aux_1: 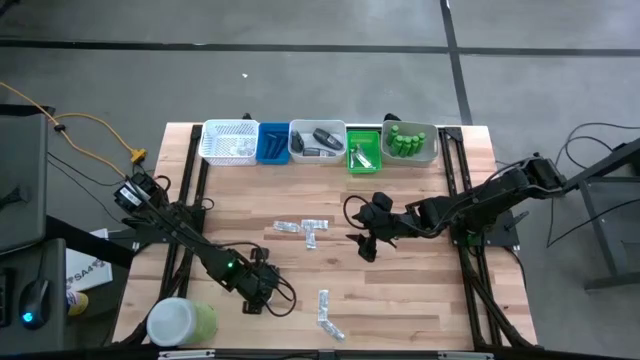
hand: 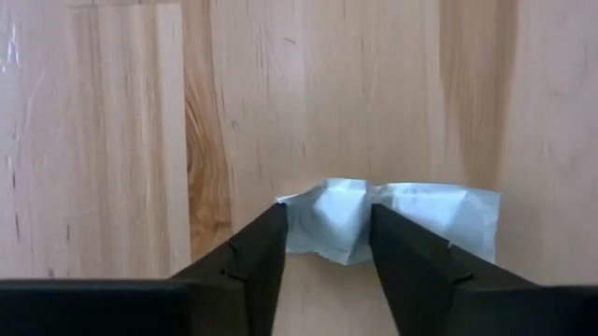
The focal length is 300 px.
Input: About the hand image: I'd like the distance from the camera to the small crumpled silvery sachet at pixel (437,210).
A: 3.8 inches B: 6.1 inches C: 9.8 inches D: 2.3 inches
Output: A: 3.8 inches
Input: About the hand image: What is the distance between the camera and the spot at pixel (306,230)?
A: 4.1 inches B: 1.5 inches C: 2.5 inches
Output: A: 4.1 inches
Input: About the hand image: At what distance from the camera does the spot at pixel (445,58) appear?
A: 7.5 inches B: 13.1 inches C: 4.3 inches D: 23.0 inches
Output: C: 4.3 inches
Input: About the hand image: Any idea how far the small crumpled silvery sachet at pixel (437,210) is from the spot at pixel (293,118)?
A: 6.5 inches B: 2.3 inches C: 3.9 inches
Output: B: 2.3 inches
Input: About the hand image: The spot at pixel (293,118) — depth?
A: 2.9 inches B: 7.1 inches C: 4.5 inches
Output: C: 4.5 inches
